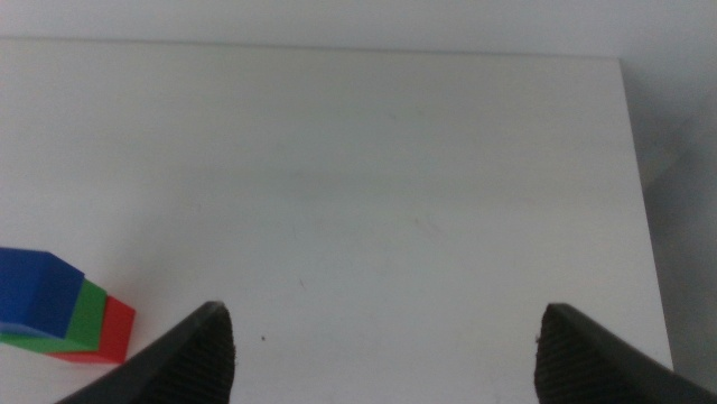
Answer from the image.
TCP lateral offset to the blue cube @ (34, 294) = 22cm to the left
